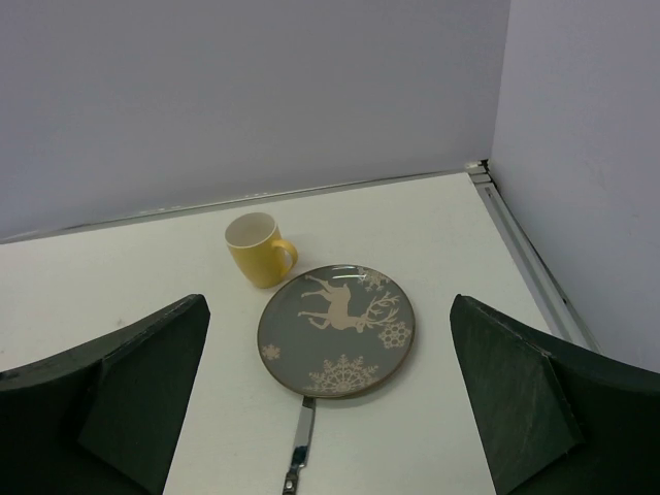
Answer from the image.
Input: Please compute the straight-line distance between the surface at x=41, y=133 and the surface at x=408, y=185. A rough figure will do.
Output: 66 cm.
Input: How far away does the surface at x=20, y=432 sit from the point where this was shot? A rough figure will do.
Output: 6 cm.
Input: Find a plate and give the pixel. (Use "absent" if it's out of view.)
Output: x=336, y=328
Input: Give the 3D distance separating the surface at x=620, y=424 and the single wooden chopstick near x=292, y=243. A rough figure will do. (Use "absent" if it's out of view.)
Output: absent
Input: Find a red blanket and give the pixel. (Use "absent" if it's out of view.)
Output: absent
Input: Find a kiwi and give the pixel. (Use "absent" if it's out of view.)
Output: absent
